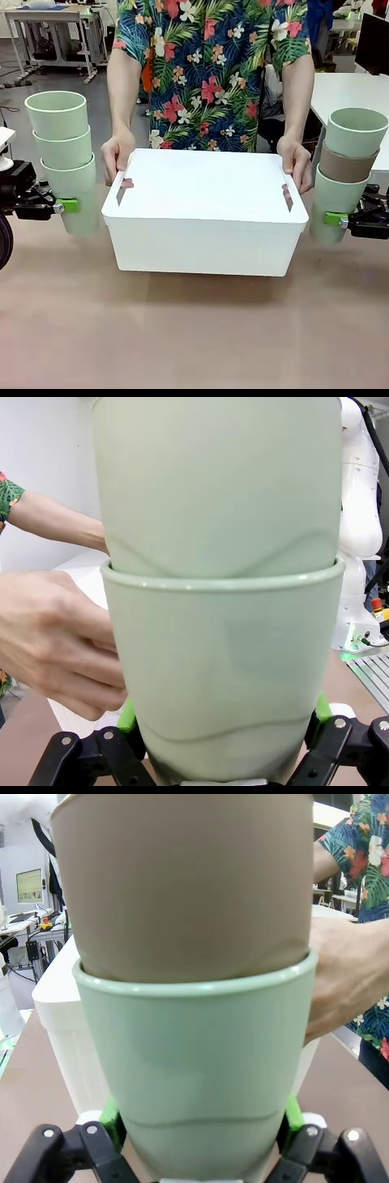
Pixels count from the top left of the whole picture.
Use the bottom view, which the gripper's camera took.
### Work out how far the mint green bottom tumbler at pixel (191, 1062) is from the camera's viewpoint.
It's roughly 70 mm from the lens.

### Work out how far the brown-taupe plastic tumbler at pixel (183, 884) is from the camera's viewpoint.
It's roughly 56 mm from the lens.

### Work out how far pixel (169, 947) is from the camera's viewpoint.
It's roughly 61 mm from the lens.

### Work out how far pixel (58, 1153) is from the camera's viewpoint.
It's roughly 81 mm from the lens.

